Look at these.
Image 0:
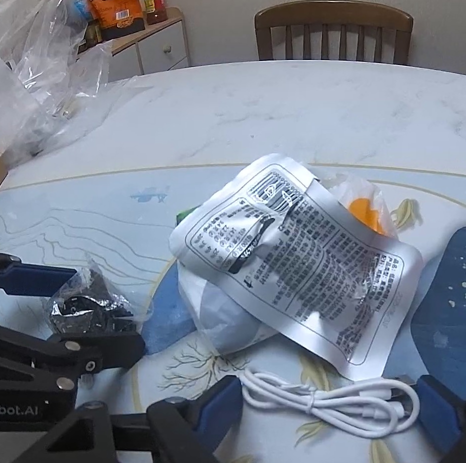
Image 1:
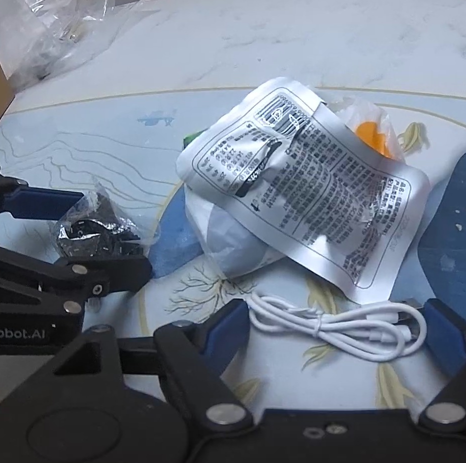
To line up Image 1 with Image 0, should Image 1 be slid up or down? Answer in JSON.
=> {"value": "down"}
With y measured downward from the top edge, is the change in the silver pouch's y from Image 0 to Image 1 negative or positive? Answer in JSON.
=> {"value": "negative"}
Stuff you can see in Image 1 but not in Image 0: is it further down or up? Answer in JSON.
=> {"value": "down"}
